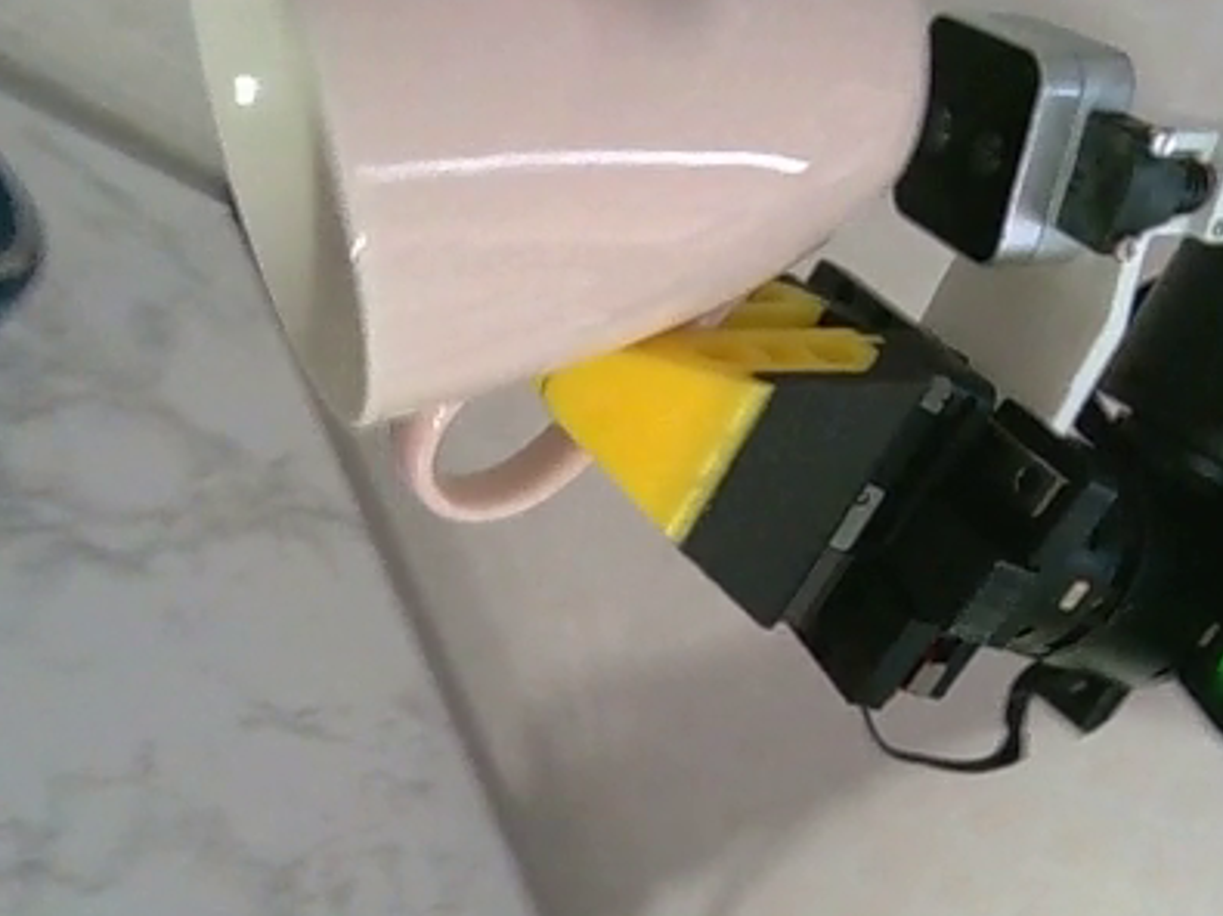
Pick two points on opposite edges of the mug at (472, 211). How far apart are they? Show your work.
True size ≈ 10.8 cm
Endpoints: (239, 211), (856, 211)
Size in pixels = 856 - 239 = 617 px
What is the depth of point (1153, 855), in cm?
71.7
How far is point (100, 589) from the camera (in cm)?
50.3
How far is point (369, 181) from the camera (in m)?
0.15
